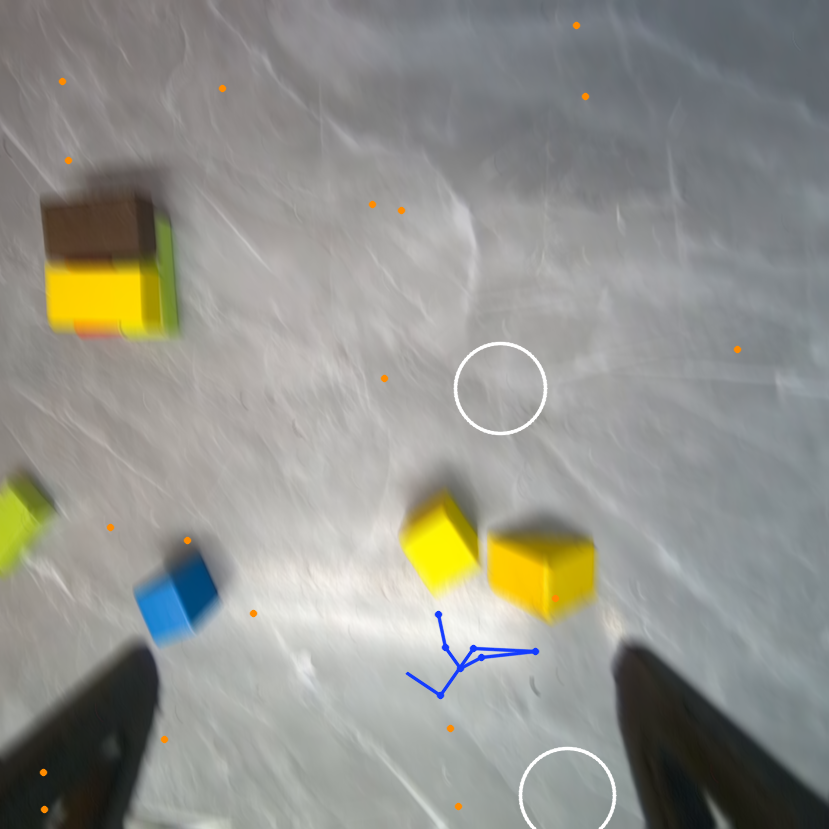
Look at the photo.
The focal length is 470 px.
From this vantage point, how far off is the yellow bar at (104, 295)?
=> about 0.251 meters
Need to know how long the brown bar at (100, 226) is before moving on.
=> about 0.062 meters
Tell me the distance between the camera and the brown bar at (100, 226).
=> about 0.247 meters
